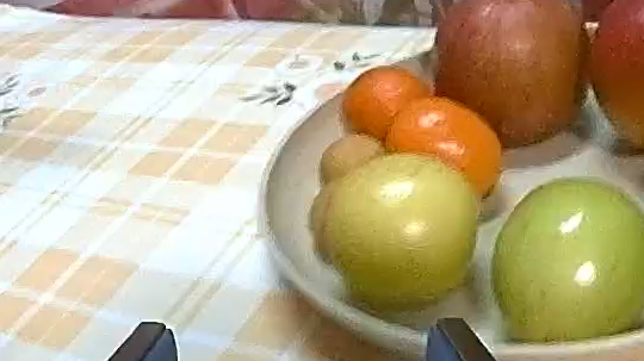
Hauling the yellow-green apple @ x=403, y=229 over to the green apple @ x=573, y=261, which side of the yellow-green apple @ x=403, y=229 is the trailing side, right or left?
A: right
B: left
-> B: left
From the camera's view, which of the two is not the leftmost: the yellow-green apple @ x=403, y=229 or the green apple @ x=573, y=261?
A: the green apple
B: the yellow-green apple
-> A: the green apple
